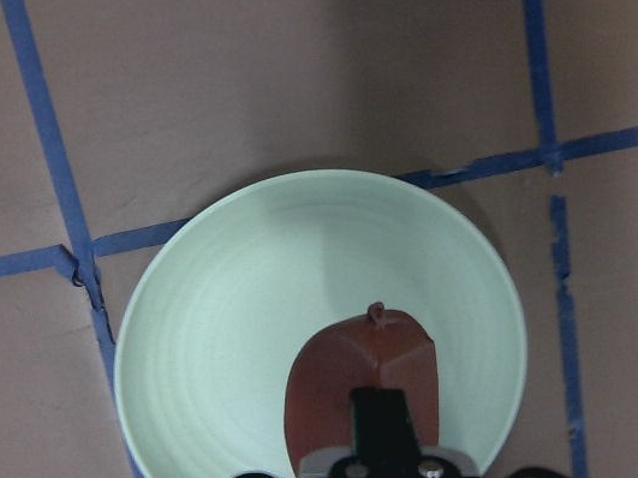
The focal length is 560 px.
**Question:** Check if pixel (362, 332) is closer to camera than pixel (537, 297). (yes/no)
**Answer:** Yes

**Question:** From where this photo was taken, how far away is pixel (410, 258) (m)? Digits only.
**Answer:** 0.281

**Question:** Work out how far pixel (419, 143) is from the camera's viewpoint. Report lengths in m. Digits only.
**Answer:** 0.278

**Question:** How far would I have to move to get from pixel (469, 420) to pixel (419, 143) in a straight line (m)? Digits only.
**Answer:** 0.148

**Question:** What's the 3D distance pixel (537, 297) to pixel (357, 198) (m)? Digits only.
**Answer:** 0.117

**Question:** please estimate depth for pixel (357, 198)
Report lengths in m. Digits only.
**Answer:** 0.265

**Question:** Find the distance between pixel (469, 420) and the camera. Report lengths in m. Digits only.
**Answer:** 0.294

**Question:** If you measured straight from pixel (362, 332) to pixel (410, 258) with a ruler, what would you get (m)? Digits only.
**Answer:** 0.114

